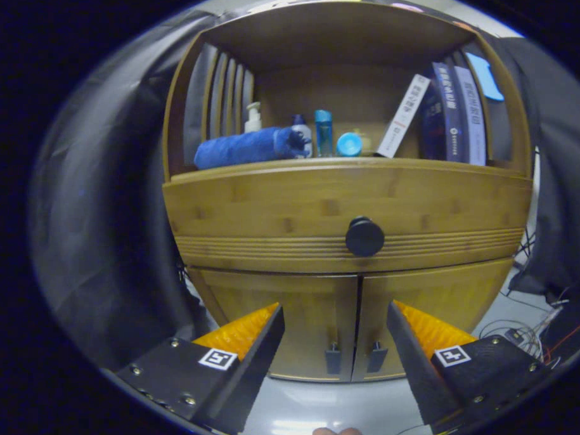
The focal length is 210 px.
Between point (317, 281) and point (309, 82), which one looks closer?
point (317, 281)

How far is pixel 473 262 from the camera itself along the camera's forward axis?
189 mm

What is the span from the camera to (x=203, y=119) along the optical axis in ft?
1.12

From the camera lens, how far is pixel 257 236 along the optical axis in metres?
0.24

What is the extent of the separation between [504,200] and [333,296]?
10.72 inches

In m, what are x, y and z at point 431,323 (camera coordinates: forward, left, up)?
(0.088, -0.082, -0.074)

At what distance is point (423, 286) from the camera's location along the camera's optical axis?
0.691 feet

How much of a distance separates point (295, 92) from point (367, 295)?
618 mm

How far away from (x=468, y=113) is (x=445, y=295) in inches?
14.42

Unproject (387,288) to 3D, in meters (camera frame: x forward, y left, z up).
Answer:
(0.221, -0.117, -0.100)

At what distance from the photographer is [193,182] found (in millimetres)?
240

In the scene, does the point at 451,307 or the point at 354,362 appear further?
the point at 354,362

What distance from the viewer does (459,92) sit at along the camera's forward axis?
21.7 cm

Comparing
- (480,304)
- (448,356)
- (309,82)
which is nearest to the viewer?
(448,356)

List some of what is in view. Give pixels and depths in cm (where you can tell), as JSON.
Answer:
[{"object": "tall blue bottle", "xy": [322, 133], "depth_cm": 46.9}, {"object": "white pump bottle", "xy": [253, 117], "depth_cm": 46.8}, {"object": "round black knob", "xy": [364, 236]}, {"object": "rolled blue towel", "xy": [246, 148], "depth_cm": 30.1}, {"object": "countertop", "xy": [345, 163], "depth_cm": 19.4}]

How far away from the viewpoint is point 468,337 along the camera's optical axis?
0.06m

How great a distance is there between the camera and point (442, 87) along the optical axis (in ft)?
0.79

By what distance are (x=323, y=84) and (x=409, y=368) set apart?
69.1 centimetres
